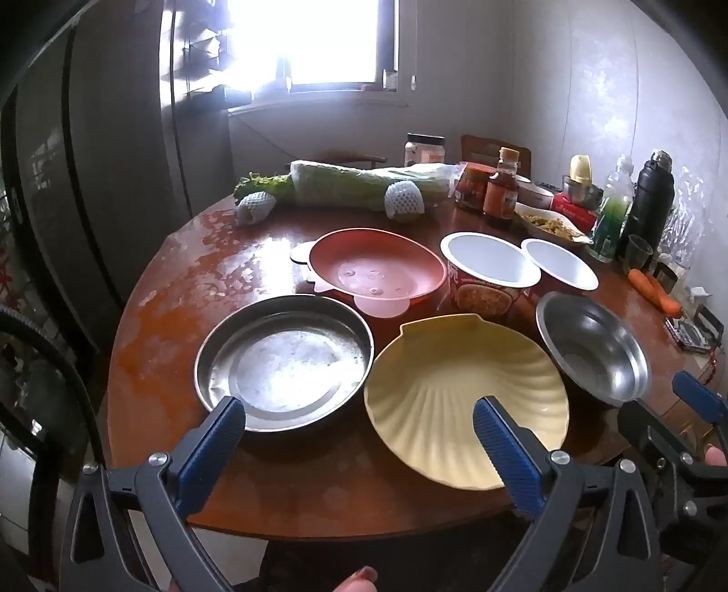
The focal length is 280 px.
Given point <476, 219> and point <280, 537>, return the one farther from the camera. Answer in JSON. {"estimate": "point <476, 219>"}
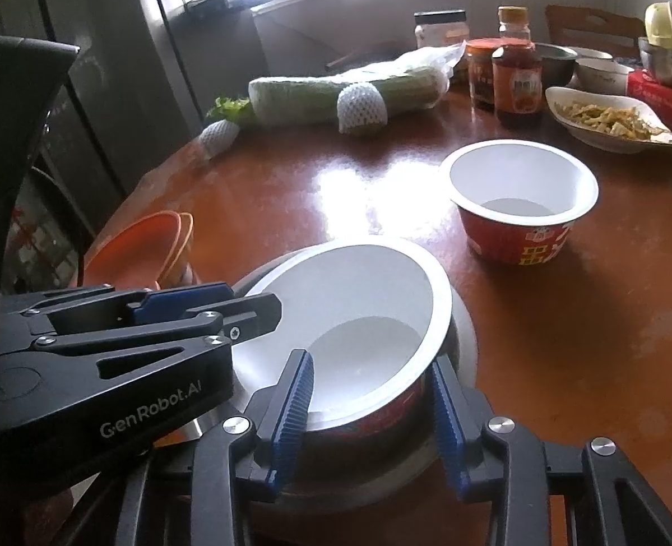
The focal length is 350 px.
Given point <517, 366> and point <367, 30>, return the one farther from the camera. Answer in JSON. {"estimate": "point <367, 30>"}
